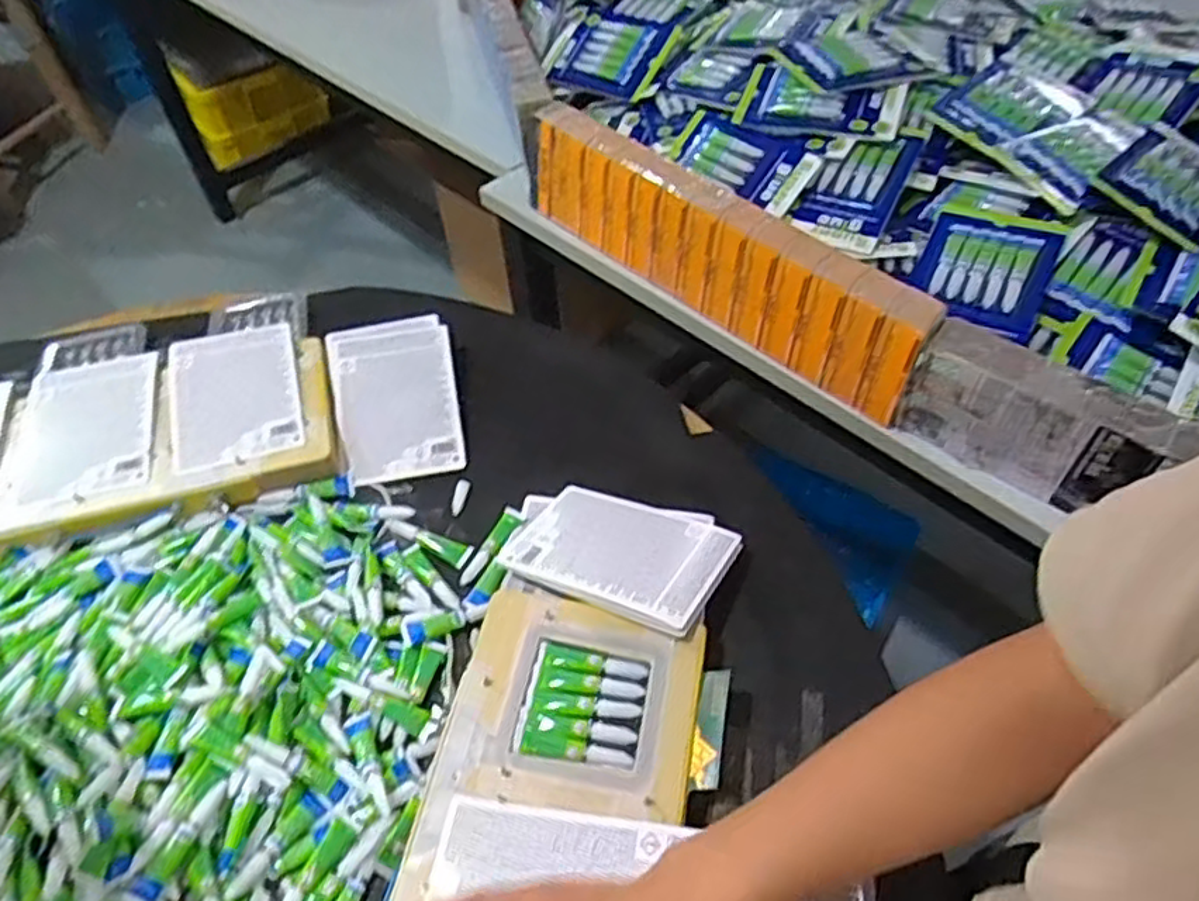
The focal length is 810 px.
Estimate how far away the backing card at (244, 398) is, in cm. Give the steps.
Opposite edges: (169, 411), (300, 387)
Real size ~ 12.7 cm
Apparent size = sqrt((300 - 169)**2 + (411 - 387)**2) = 133 px
Distance = focal length * real size / apparent size = 810 * 12.7 / 133 = 77.3 cm
